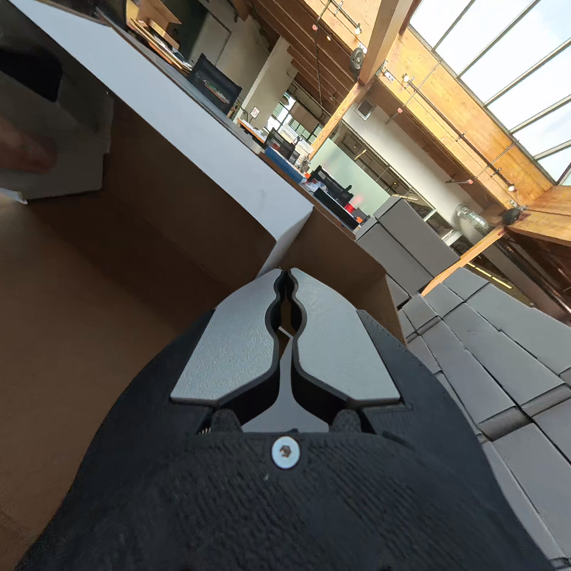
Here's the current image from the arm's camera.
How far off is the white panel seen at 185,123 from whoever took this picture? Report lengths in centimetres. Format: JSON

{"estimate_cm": 11.8}

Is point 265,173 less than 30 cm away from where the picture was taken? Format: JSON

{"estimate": true}

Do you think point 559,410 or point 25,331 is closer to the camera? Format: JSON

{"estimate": "point 25,331"}

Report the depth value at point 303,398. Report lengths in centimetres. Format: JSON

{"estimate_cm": 7.4}

